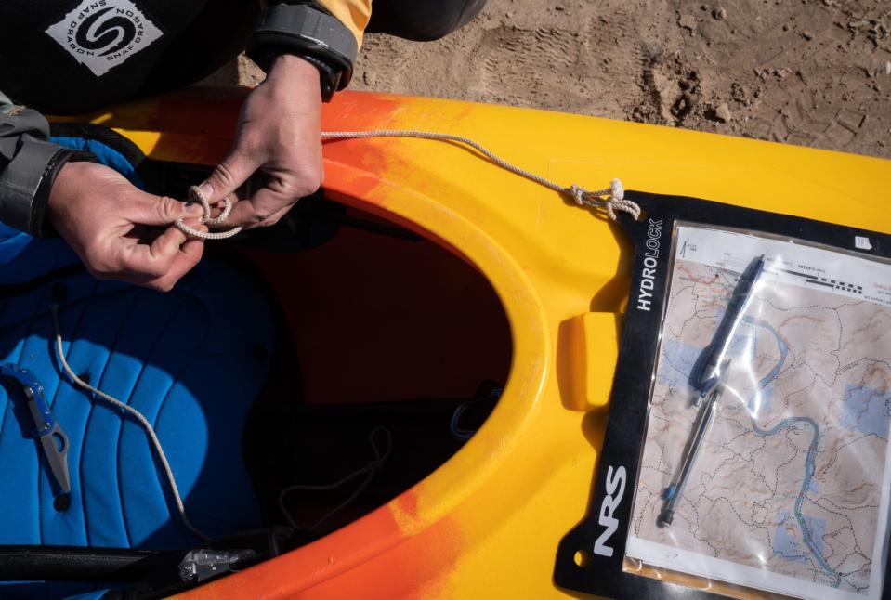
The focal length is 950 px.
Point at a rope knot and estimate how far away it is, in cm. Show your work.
Pixel: (605, 199)
Endpoints: (564, 190), (639, 207)
Span in pixels = √((639 - 564)² + (207 - 190)²) = 77 px
Real span ≈ 4.7 cm
Depth = focal length × real span / span in pixels = 950 × 4.7 / 77 = 58.0 cm
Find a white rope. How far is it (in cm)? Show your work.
Pixel: (575, 192)
Endpoints: (189, 189), (620, 181)
Span in pixels = √((620 - 189)² + (189 - 181)²) = 431 px
Real span ≈ 26.3 cm
Depth = focal length × real span / span in pixels = 950 × 26.3 / 431 = 58.0 cm
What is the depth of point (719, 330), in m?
0.542
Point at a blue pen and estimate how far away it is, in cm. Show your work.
Pixel: (710, 384)
Endpoints: (663, 526), (762, 254)
Span in pixels = √((762 - 663)² + (526 - 254)²) = 289 px
Real span ≈ 16.2 cm
Depth = focal length × real span / span in pixels = 950 × 16.2 / 289 = 53.3 cm
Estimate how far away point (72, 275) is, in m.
0.726
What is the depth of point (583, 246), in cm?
57.4
